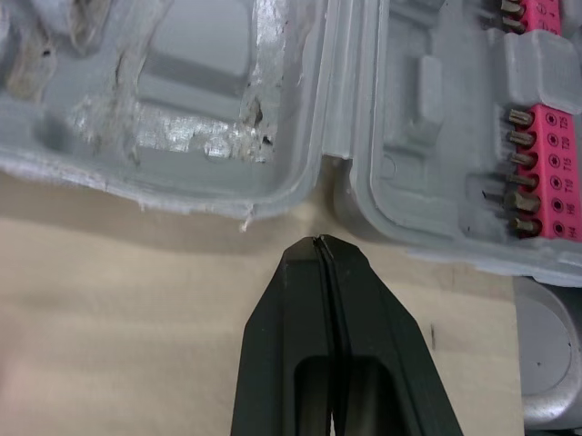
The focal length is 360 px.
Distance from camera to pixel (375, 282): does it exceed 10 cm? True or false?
false
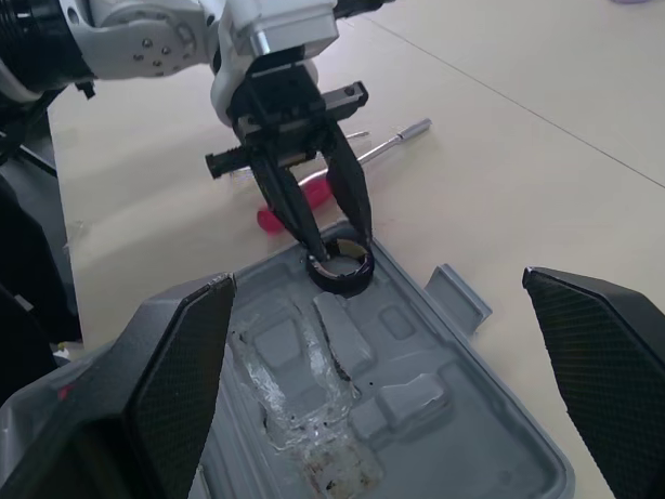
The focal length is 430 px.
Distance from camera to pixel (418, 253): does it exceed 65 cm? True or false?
false
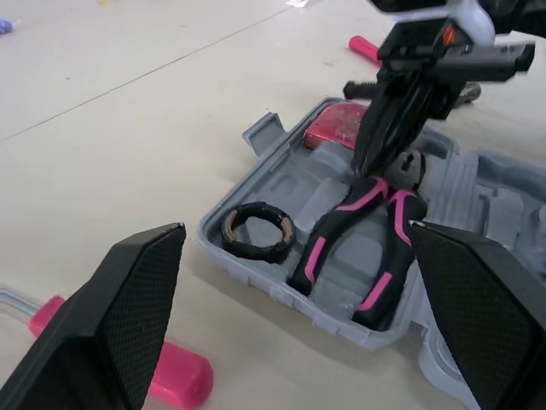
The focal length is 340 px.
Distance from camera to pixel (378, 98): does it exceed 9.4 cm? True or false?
true
